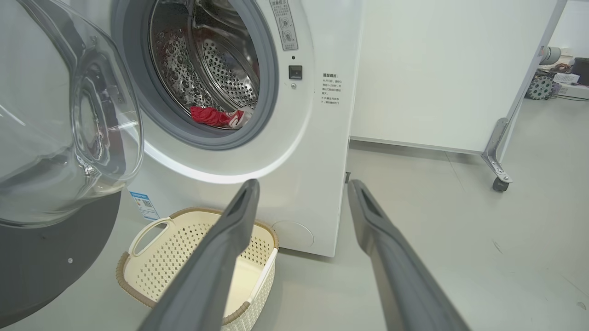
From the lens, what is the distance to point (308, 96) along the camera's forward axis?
359 mm

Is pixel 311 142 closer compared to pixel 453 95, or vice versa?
pixel 311 142

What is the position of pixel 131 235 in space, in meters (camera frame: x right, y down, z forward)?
(-0.483, 0.157, 0.663)

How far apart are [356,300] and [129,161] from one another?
511 millimetres

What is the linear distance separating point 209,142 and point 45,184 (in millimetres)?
270

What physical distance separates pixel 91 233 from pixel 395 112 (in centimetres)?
99.2

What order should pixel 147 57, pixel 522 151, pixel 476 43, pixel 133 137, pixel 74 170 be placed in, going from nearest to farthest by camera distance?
pixel 74 170, pixel 133 137, pixel 147 57, pixel 476 43, pixel 522 151

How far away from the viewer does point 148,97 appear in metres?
0.467

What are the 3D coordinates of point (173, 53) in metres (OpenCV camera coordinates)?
(-0.259, -0.282, 0.481)

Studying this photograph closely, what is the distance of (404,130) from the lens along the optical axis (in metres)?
0.941

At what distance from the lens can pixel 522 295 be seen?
49.2cm

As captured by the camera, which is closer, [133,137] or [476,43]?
[133,137]

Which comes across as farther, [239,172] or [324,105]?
[239,172]

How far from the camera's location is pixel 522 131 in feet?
4.143

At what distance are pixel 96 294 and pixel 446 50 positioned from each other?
49.33 inches

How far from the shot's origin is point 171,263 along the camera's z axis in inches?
20.97

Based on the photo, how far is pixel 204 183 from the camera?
51.2 cm

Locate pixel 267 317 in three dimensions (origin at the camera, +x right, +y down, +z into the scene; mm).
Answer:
(-56, 289, 480)

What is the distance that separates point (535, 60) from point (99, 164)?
1.196 metres

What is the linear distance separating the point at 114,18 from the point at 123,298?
1.890 ft

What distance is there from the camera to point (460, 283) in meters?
0.528

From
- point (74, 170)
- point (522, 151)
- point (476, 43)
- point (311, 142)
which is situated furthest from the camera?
point (522, 151)

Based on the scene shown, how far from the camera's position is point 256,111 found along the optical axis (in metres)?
0.400
